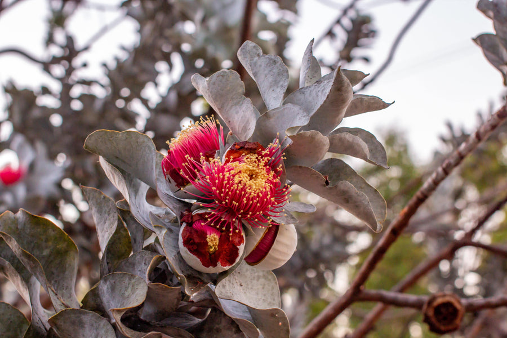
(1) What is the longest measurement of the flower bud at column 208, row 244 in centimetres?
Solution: 3.0 cm
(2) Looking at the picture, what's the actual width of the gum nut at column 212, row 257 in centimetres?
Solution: 2.7 cm
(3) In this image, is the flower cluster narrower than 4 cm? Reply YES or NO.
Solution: NO
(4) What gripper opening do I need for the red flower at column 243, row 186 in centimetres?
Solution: 4.3 cm
